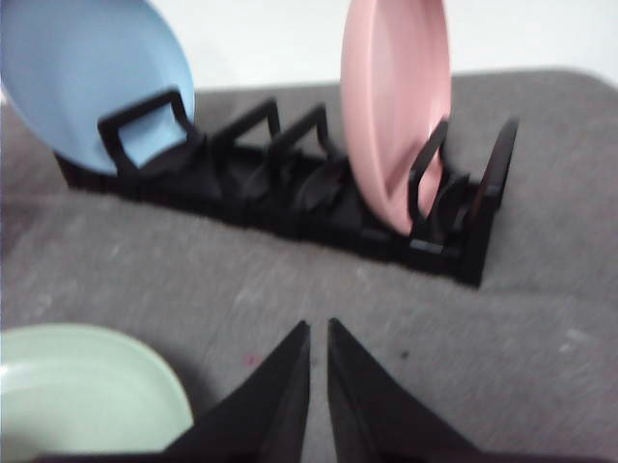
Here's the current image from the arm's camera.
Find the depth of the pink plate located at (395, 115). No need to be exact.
34cm

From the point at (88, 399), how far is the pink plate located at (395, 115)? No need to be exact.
28cm

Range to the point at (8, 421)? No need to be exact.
22cm

